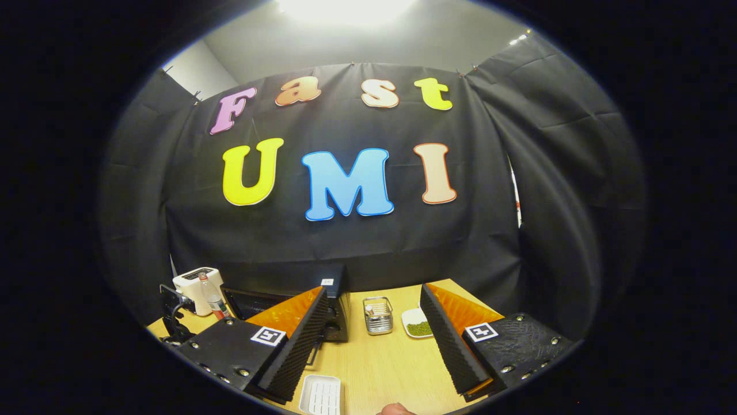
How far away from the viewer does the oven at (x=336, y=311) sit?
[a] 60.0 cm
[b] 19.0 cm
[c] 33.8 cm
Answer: c
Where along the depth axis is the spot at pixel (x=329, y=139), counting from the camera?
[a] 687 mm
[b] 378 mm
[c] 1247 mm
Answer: a
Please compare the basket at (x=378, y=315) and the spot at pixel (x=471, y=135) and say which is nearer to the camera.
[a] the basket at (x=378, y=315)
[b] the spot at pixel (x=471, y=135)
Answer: a
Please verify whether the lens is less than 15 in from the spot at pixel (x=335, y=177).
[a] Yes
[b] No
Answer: b
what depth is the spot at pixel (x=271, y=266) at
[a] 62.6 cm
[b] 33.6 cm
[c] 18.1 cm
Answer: a
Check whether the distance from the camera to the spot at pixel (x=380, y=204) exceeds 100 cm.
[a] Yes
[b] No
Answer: b
